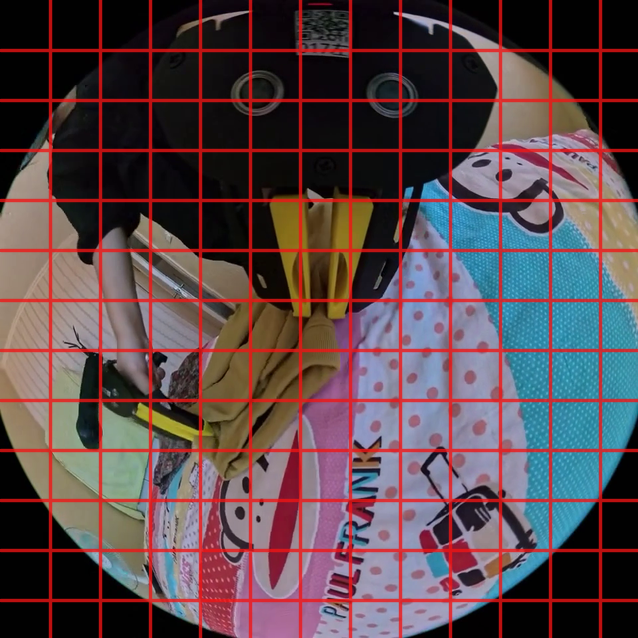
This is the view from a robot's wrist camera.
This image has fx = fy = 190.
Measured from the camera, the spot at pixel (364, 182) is 5 cm away.
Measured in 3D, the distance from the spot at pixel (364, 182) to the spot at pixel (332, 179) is 1 cm.
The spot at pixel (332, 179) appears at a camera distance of 5 cm.
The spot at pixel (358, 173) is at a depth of 5 cm.
